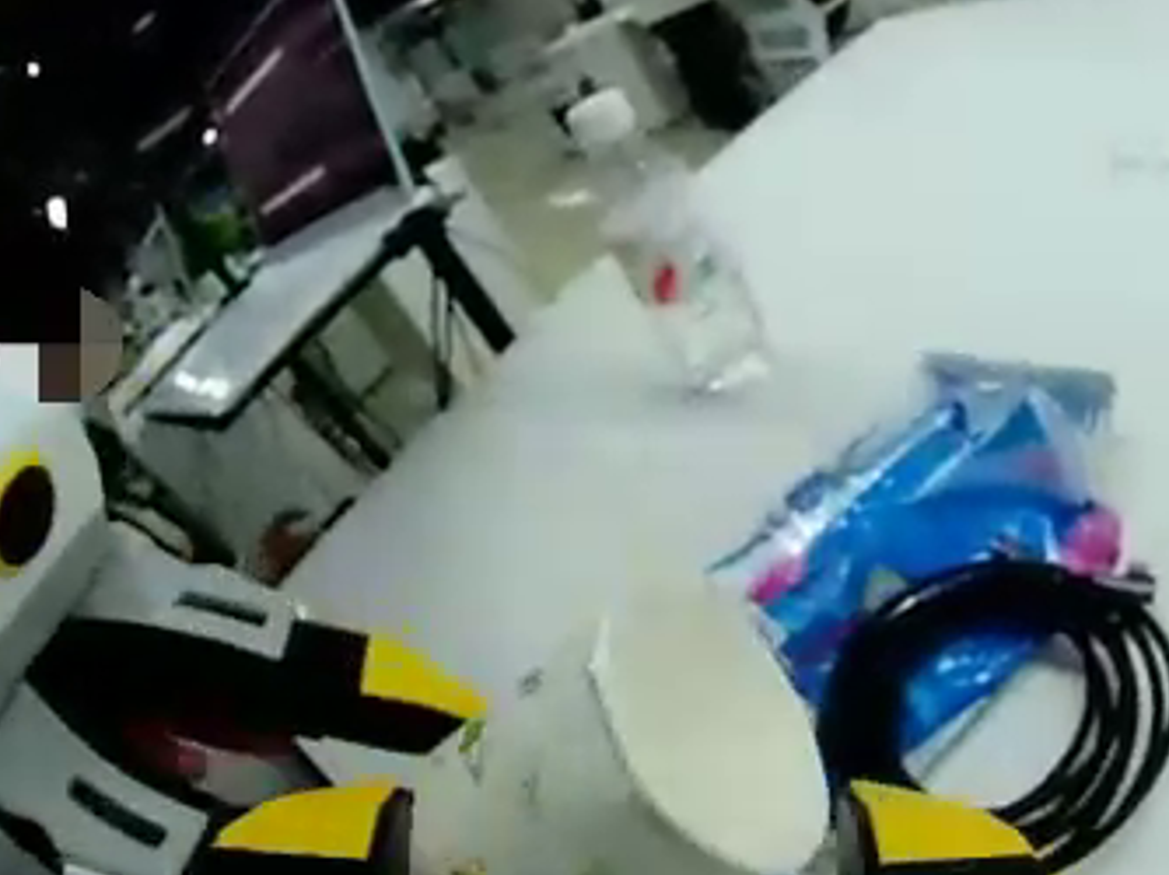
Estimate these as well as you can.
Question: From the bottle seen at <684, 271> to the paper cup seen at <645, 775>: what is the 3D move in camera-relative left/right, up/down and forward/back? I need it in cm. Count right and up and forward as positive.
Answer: [-3.6, -14.2, -27.1]

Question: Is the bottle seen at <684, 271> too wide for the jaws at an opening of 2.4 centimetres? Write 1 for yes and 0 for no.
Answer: 1

